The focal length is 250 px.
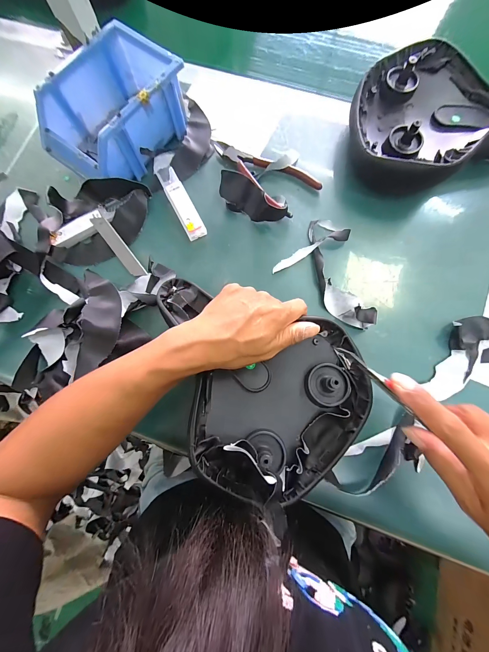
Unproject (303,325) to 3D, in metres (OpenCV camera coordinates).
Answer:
(0.056, 0.000, 0.240)

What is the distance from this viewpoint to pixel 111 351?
285 millimetres

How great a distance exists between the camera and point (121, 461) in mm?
583

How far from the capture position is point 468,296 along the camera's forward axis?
1.029ft

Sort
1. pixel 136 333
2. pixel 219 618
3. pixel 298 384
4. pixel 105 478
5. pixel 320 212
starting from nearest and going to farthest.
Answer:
pixel 219 618, pixel 298 384, pixel 136 333, pixel 320 212, pixel 105 478

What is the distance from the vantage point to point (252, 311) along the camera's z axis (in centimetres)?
22.0

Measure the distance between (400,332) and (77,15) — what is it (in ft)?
2.106

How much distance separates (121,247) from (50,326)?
0.128 metres

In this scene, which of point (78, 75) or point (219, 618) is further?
point (78, 75)

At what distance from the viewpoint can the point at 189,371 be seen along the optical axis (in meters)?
0.211

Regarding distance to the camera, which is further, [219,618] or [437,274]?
[437,274]

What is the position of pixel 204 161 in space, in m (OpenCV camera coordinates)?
(-0.058, -0.236, 0.363)

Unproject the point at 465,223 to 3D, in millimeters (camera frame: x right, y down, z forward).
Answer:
(290, -134, 331)

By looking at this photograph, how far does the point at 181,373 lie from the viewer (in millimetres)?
208

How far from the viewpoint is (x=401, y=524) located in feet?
1.079

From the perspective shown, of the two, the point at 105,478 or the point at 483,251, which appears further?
the point at 105,478

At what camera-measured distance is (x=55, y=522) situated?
651 millimetres

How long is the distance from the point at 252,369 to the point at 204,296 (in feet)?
0.319

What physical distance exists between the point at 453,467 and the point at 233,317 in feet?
0.633

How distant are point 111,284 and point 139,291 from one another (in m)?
0.034

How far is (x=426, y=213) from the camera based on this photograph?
333mm

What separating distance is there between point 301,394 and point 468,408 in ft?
0.424

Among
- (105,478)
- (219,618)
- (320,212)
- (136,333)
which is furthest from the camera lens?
(105,478)
